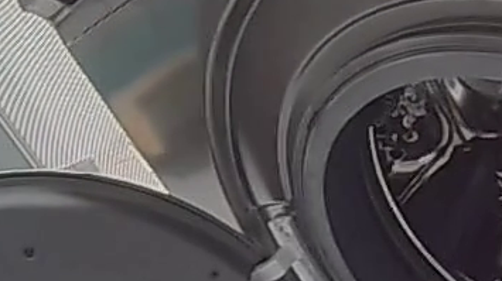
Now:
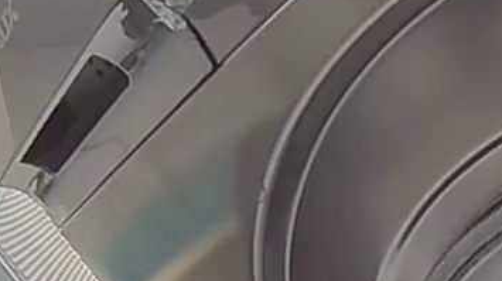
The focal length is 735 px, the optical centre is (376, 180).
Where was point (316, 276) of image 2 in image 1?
[246, 84]
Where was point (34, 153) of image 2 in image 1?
out of view
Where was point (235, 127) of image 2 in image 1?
out of view
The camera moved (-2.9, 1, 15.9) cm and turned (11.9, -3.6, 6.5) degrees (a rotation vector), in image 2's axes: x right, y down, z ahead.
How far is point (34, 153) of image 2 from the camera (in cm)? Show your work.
Same point in image 1: out of view, so can't triangulate
Depth by eye ≈ 34.4 cm
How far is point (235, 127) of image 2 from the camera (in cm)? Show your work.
Same point in image 1: out of view, so can't triangulate
Depth by eye ≈ 26.2 cm
